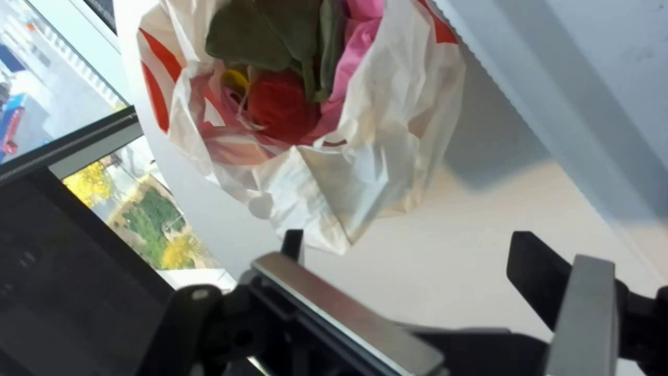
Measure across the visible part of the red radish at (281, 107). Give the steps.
True size ≈ 7.2 cm
Edge pixels: (257, 79), (306, 134)
Apparent size = √((306 - 257)² + (134 - 79)²) = 74 px
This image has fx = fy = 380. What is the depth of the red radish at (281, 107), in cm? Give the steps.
Distance from the camera = focal length · true size / apparent size = 380 · 7.2 / 74 = 37.0 cm
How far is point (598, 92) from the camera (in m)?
0.214
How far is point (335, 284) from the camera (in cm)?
58.7
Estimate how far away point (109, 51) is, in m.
1.408
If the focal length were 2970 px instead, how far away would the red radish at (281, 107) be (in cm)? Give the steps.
Distance from the camera = focal length · true size / apparent size = 2970 · 7.2 / 74 = 289.0 cm
